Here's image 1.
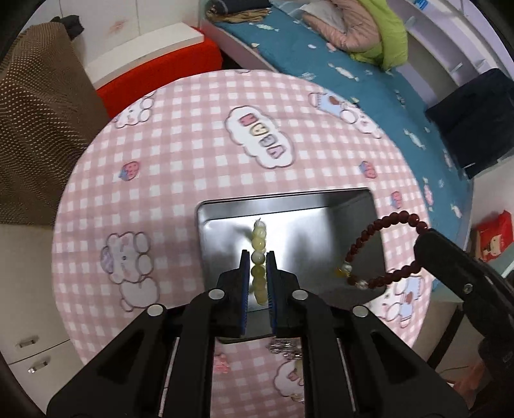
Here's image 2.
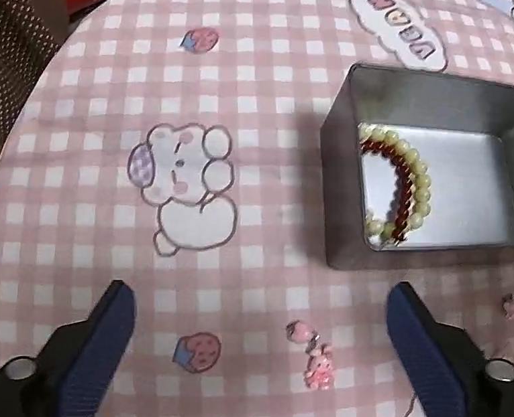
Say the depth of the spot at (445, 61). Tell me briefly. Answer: 0.279 metres, roughly.
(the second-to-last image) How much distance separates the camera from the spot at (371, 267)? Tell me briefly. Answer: The camera is 0.151 metres from the spot at (371, 267).
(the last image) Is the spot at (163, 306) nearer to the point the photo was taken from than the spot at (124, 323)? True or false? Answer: False.
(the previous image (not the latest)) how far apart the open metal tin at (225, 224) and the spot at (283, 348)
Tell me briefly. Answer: approx 0.142 metres
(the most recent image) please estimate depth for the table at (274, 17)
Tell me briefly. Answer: 0.275 metres.
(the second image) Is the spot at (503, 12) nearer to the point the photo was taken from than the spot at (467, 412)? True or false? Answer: False.
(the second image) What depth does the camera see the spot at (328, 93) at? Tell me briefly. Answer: Estimated at 0.261 metres.
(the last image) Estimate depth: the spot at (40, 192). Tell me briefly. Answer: 0.227 metres.
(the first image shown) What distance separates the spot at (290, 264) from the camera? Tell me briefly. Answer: Around 0.188 metres.
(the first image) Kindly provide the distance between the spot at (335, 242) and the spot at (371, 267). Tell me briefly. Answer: The distance is about 0.057 metres.
